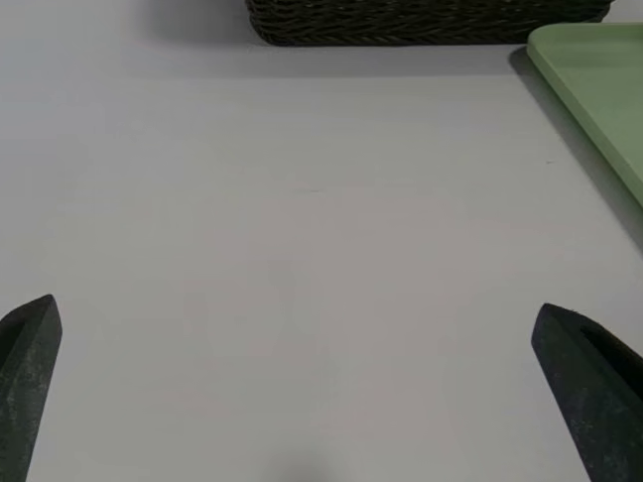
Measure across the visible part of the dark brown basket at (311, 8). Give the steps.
Actual size ≈ 23.4 cm
Edge pixels: (249, 10), (607, 10)
Apparent size = 607 - 249 = 358 px
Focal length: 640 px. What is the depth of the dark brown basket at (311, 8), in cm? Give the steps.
Depth = focal length · actual size / apparent size = 640 · 23.4 / 358 = 41.8 cm
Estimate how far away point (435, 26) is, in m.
0.419
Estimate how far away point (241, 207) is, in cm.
29.9
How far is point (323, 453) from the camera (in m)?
0.201
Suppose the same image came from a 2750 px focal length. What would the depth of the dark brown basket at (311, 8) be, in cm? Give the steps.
Depth = focal length · actual size / apparent size = 2750 · 23.4 / 358 = 179.7 cm
